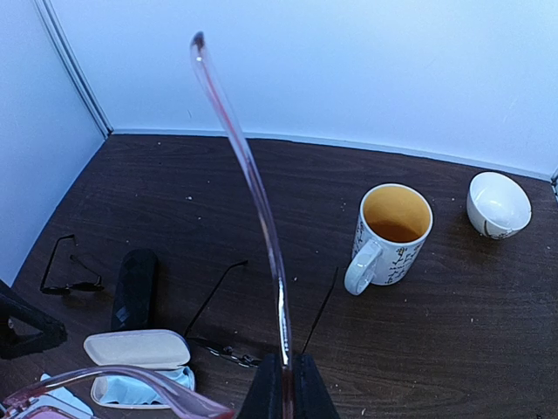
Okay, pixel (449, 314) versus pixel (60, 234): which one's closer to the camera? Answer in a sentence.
It's pixel (449, 314).
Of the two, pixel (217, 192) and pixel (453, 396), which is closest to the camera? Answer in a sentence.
The closer one is pixel (453, 396).
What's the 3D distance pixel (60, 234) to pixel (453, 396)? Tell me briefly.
About 759 millimetres apart.
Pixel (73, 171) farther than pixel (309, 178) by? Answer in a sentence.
It's 127 millimetres deeper.
